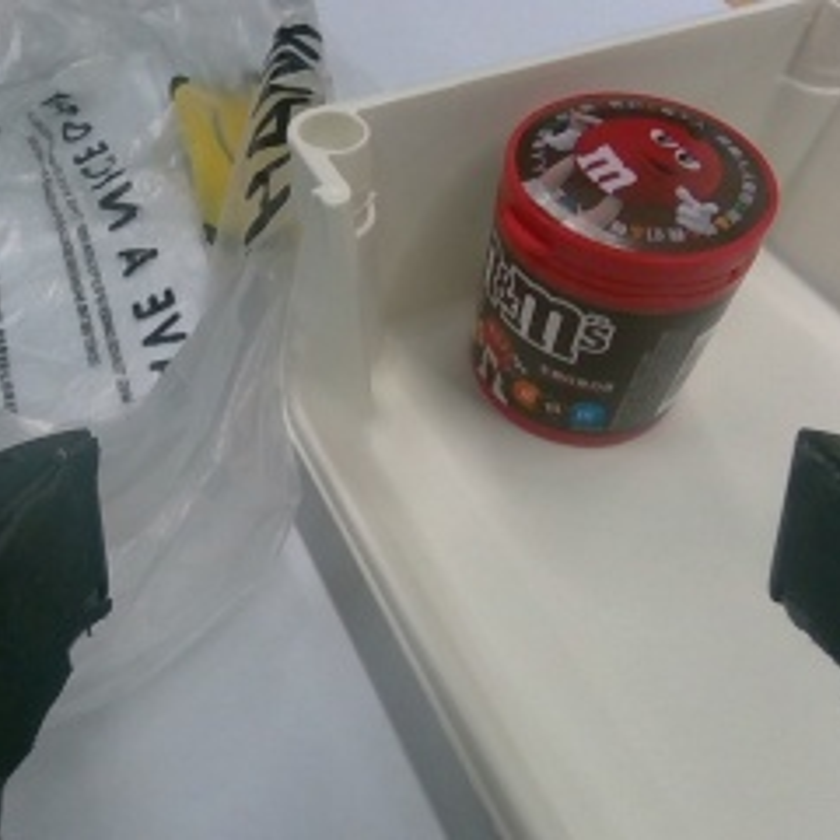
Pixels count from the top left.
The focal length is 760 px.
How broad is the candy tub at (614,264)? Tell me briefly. I'd say 5.8 cm.
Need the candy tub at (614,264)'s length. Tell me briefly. Roughly 9.4 cm at its longest.
